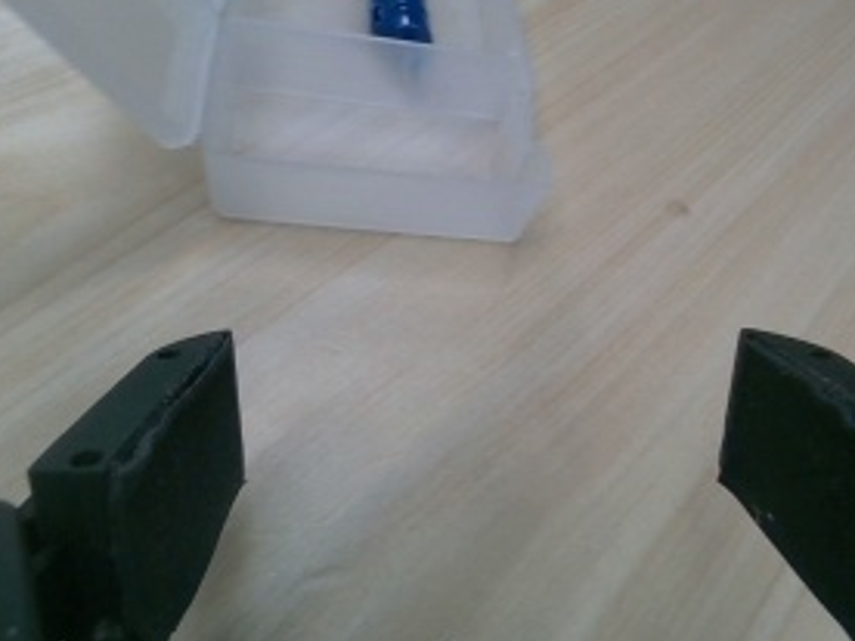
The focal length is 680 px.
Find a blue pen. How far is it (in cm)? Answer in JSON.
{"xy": [398, 17], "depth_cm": 17.8}
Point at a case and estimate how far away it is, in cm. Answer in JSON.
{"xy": [363, 131], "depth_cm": 16.7}
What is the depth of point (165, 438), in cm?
7.2
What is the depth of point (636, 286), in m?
0.159
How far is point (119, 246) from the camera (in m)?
0.138
